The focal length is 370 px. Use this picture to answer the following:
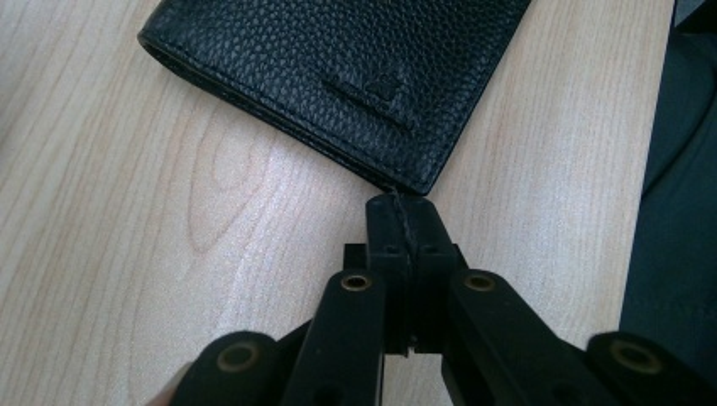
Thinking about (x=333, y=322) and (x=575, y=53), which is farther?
(x=575, y=53)

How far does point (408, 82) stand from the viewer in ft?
0.344

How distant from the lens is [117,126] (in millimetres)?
111

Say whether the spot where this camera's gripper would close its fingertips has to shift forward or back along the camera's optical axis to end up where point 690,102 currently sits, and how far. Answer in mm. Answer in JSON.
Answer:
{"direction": "forward", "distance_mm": 71}

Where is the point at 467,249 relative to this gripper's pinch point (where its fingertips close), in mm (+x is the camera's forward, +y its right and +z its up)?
(0, 23, -8)

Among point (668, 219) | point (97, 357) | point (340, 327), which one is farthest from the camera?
point (668, 219)

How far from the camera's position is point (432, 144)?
4.05 inches

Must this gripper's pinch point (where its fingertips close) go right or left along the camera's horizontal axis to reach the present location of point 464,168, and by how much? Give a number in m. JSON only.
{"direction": "right", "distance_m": 0.024}

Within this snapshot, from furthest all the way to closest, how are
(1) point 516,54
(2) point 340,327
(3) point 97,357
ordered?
(1) point 516,54
(3) point 97,357
(2) point 340,327

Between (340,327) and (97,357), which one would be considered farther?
(97,357)

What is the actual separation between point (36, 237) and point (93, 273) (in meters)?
0.020

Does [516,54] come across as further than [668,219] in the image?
No

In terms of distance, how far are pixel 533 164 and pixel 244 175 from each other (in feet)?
0.303

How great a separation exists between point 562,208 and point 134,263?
132mm

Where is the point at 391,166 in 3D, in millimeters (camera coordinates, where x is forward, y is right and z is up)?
(101, 9, 10)

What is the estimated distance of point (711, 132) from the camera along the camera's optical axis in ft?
0.594

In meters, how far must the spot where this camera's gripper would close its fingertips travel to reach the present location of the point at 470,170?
0.031

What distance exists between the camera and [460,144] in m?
0.118

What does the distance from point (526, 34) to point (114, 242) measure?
0.486 ft

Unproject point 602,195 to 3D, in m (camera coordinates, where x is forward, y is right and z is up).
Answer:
(0.119, 0.081, 0.002)

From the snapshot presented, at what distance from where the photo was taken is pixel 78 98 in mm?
111

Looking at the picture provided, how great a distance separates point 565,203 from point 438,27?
0.068 m

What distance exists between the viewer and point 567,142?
0.397ft

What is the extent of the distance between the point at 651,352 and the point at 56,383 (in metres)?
0.137

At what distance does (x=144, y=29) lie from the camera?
100 millimetres

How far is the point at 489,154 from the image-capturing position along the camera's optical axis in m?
0.118

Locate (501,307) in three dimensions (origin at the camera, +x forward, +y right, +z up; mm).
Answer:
(65, 26, -19)
